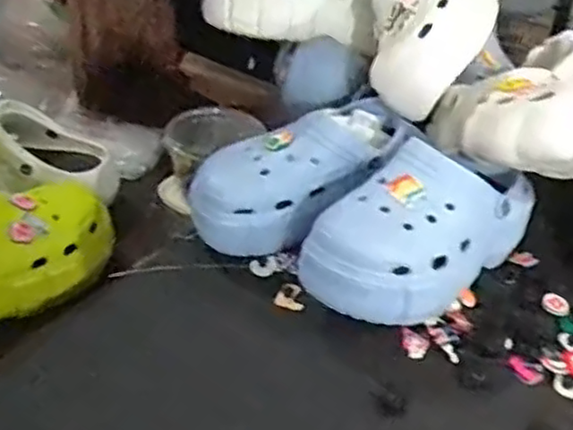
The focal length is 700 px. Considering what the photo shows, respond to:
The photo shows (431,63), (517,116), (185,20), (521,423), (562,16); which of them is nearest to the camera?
(521,423)

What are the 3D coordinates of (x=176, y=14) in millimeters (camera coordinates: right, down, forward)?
(-178, -324, 1133)

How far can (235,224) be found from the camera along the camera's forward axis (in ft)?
2.075

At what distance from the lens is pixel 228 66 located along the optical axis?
1.244 meters

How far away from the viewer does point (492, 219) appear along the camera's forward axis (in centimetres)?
61.5

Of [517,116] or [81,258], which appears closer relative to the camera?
[517,116]

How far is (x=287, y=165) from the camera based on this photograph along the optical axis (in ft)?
2.119

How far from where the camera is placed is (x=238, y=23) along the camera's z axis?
0.845m

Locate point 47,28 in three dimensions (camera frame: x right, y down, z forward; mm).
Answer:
(-391, -306, 1148)

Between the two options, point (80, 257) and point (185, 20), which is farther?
point (185, 20)

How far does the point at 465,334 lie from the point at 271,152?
23.8cm

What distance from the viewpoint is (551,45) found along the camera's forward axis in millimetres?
769

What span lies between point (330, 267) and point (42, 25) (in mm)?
799

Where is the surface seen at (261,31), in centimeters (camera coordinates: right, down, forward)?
(-3.0, -22.6, 86.3)

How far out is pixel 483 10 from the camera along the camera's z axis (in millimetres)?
704

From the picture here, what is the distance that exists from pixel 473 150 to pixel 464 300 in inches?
5.34

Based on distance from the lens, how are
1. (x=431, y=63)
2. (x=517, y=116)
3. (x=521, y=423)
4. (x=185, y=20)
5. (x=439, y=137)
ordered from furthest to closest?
(x=185, y=20), (x=439, y=137), (x=431, y=63), (x=517, y=116), (x=521, y=423)

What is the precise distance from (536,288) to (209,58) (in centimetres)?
74.5

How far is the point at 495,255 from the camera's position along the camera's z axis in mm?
651

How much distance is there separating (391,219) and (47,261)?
0.349 metres

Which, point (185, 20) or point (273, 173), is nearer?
point (273, 173)

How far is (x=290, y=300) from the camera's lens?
619mm

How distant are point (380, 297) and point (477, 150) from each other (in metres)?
0.175
